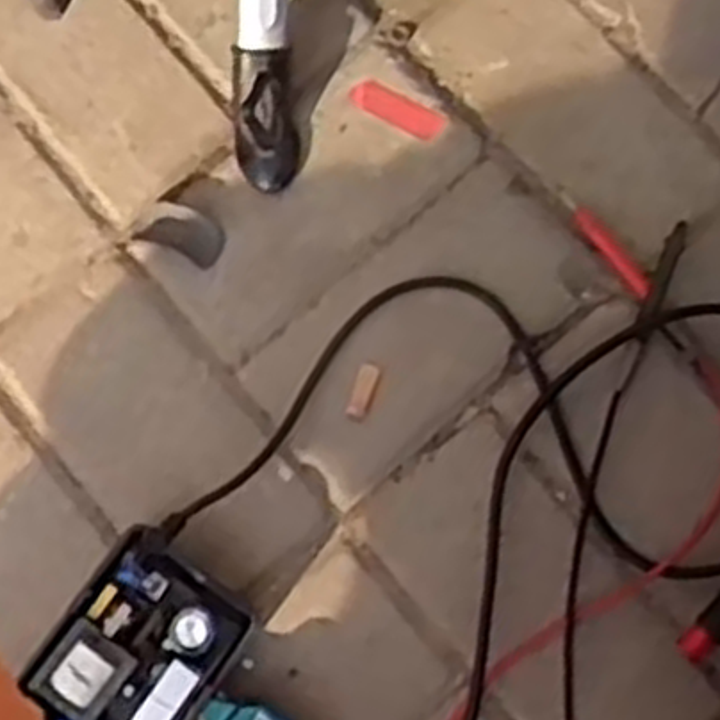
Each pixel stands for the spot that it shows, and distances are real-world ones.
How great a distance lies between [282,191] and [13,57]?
183 mm

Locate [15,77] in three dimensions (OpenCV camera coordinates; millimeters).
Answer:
(-203, -166, 738)

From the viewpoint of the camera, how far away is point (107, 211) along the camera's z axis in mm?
722

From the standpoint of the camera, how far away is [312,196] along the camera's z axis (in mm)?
716

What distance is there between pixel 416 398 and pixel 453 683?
0.146 meters

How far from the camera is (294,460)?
69.7 centimetres

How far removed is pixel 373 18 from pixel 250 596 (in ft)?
1.081

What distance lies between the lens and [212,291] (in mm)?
707

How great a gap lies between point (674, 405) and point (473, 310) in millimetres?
115

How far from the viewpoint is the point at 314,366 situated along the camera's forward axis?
0.699m

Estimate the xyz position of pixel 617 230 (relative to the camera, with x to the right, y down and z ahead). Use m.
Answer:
(0.145, -0.073, 0.730)

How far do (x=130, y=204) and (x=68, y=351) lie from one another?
9.0cm

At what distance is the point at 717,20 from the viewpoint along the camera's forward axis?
729 mm

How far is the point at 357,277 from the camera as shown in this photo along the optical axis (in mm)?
712

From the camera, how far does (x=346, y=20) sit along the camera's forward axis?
729 mm

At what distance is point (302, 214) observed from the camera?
715 millimetres

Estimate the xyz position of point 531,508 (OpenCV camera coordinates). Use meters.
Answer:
(0.090, 0.077, 0.692)

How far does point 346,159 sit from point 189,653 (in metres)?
0.276
